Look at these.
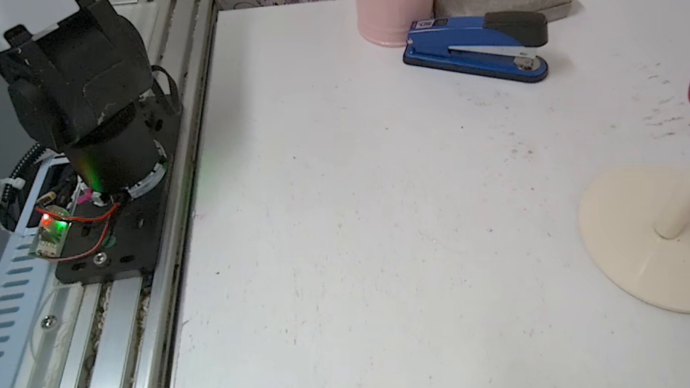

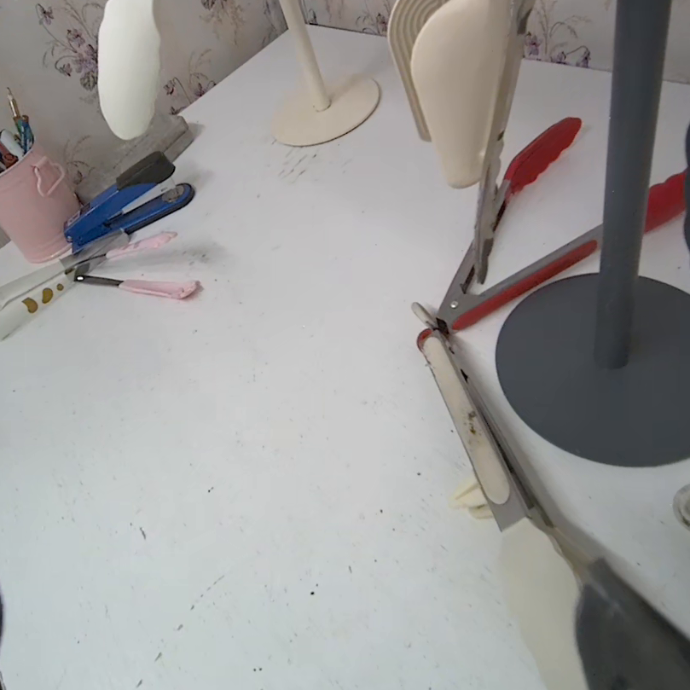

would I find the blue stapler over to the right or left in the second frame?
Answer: Left
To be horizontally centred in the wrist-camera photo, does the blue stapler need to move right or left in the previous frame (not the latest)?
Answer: Left
